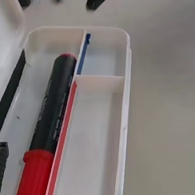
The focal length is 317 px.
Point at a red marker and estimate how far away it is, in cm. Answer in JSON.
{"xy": [46, 131], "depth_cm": 19.9}
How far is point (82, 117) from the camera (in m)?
0.216
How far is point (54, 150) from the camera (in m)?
0.193
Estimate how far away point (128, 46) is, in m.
0.249
